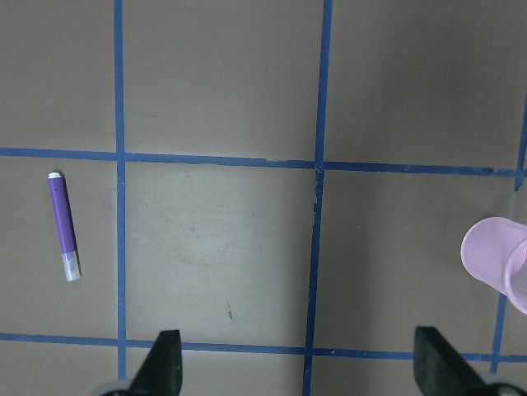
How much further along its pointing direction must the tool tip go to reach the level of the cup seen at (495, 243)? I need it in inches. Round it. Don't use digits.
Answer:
Ten inches.
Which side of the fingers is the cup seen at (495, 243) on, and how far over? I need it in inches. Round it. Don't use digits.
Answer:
Nine inches to the right.
